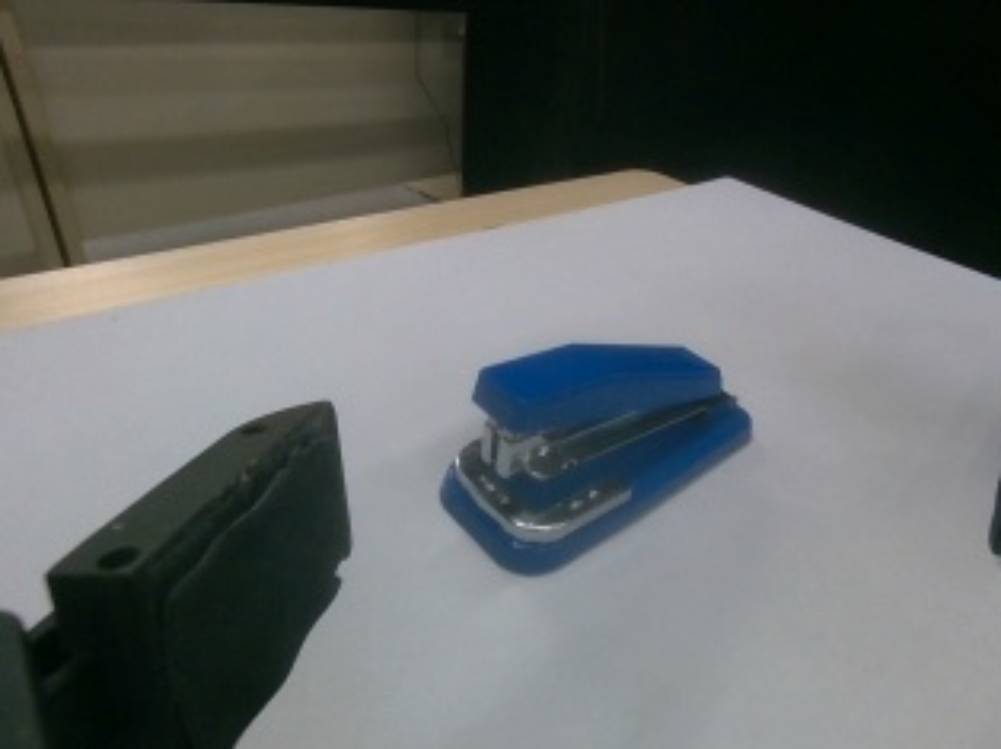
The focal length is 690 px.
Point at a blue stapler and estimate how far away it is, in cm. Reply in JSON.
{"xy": [616, 419], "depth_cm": 25.5}
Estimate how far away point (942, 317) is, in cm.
45.3
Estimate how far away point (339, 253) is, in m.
0.457
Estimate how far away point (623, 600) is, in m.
0.225
